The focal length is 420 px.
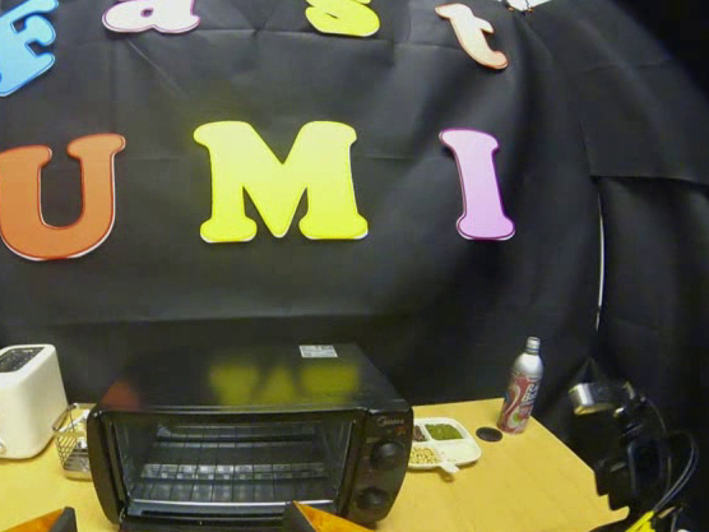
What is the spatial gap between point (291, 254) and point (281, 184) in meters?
0.158

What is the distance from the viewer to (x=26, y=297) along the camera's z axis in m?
0.590

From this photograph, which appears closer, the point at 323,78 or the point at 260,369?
the point at 260,369

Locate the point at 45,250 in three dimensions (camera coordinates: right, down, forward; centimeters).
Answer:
(-57.6, -6.1, 61.8)

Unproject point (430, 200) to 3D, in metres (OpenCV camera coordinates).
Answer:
(0.171, -0.159, 0.865)

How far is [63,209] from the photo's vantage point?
2.088ft

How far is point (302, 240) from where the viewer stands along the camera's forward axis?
30.67 inches

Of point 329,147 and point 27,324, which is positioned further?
point 329,147

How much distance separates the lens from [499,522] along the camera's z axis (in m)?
0.405

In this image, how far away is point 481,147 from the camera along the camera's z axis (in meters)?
0.901

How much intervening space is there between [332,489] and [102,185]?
0.709 metres

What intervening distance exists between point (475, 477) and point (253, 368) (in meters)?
0.371

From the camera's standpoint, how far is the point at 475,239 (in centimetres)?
89.3

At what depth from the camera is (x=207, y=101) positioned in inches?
29.21

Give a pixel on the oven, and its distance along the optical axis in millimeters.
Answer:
[248, 438], 496 millimeters

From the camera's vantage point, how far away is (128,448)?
0.340 meters

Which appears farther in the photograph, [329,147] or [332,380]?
[329,147]

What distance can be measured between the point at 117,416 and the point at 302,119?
0.728m
